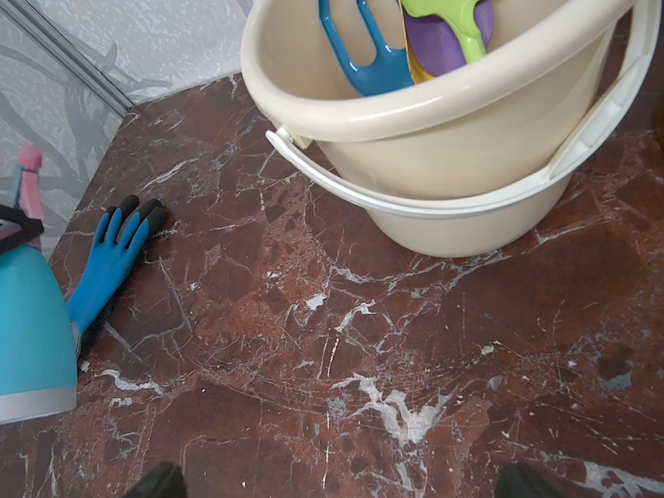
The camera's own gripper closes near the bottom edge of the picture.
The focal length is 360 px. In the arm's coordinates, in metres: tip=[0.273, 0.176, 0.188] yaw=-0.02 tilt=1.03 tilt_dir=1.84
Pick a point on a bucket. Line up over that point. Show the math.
Bucket: at (441, 149)
Where the gripper would land: (457, 482)
Error right in the picture ≈ 0.035 m, after correcting for the viewing angle (in raw pixels, the point is left of the landing spot)
Error up in the picture ≈ 0.129 m
Picture right, in the arm's axes = (cos(yaw), sin(yaw)) = (cos(-0.02), sin(-0.02)) = (1.000, -0.020)
Picture up, in the arm's axes = (-sin(yaw), cos(yaw)) = (0.020, 1.000)
Move = error right × picture right + error up × picture up = 0.035 × (1.000, -0.020) + 0.129 × (0.020, 1.000) = (0.038, 0.128) m
Target = tip + move = (0.273, 0.176) + (0.038, 0.128) = (0.311, 0.304) m
Distance to move = √(0.038² + 0.128²) = 0.134 m
Already lined up (within 0.02 m)? 0.134 ≥ 0.02, so no
